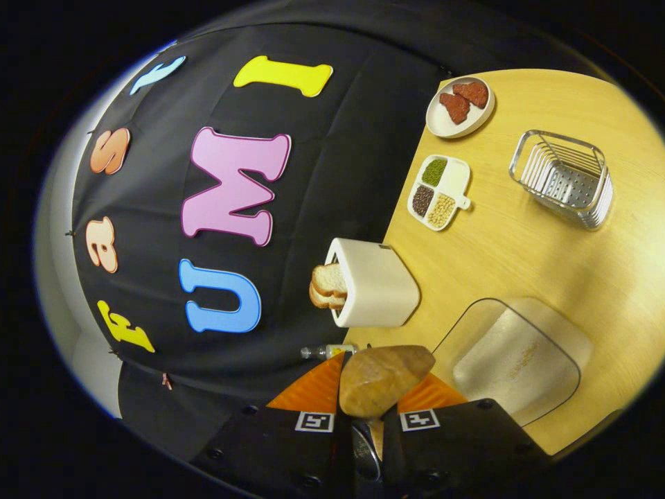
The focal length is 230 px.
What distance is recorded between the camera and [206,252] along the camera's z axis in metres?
0.621

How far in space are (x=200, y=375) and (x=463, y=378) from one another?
3.828 feet

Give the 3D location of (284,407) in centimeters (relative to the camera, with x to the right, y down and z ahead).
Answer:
(-2.5, 7.7, 7.2)

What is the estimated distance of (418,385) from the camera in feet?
0.278

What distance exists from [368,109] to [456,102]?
305mm

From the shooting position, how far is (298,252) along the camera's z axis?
26.96 inches

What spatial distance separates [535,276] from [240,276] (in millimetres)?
731

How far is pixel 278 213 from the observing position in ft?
2.072

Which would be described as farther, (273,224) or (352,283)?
(273,224)

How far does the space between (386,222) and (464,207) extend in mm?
378

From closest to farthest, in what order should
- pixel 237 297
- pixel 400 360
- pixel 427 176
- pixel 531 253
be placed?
1. pixel 400 360
2. pixel 531 253
3. pixel 427 176
4. pixel 237 297

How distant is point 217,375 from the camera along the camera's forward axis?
821 millimetres

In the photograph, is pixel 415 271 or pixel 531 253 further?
pixel 415 271

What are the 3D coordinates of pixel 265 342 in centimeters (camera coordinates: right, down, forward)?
(-27.8, 41.2, 78.5)

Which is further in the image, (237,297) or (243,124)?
(237,297)

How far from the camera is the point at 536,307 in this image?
18.1 cm

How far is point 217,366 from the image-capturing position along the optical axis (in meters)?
0.801

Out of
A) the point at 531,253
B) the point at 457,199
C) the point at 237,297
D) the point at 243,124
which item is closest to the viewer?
the point at 531,253

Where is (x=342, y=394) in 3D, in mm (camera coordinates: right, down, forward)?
(2, 71, 77)

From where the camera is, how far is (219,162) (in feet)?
1.770

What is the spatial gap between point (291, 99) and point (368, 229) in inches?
21.17

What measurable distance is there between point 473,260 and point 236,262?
2.082 ft

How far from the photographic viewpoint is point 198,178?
1.775 feet
